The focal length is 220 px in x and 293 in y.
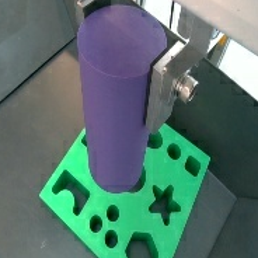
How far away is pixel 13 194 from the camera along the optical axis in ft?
1.371

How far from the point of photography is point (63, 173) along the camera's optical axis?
0.399 m

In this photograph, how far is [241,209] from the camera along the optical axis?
429 mm

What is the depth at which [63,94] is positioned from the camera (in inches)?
20.49

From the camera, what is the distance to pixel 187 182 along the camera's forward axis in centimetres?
40.6

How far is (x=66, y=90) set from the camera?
525 millimetres

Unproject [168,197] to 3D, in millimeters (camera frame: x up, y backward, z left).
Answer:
(-97, -420, -75)

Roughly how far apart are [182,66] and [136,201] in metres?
0.299

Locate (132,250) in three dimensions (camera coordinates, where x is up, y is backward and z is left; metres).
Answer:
(-0.165, -0.397, -0.006)

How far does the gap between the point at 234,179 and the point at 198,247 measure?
0.124 m

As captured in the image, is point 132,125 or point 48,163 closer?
point 132,125

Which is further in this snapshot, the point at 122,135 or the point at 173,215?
the point at 173,215

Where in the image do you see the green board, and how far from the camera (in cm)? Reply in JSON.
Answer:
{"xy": [86, 219], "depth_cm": 36.4}

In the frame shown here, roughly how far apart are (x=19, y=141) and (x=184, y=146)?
350 millimetres

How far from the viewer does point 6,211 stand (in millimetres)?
404

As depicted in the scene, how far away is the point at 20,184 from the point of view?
16.80 inches

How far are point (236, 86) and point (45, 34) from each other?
448mm

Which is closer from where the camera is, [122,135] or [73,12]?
[122,135]
